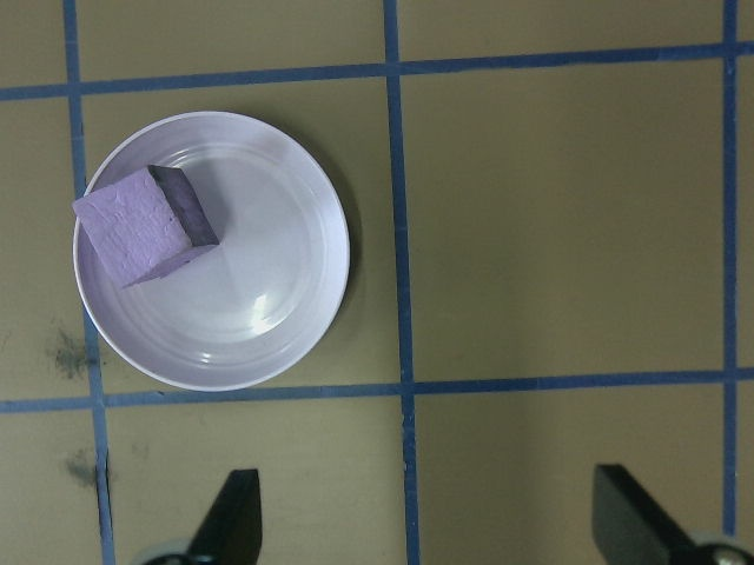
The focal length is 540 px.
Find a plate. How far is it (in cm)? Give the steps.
Location: (271, 294)
Opposite edges: (210, 112), (210, 390)
Size in the image = 390 − 112 = 278 px
Real size ≈ 19.7 cm
Depth = focal length × real size ÷ size in the image = 540 × 19.7 ÷ 278 = 38.3 cm
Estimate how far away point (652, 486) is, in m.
0.409
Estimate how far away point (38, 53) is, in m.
0.406
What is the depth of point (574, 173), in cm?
39.8
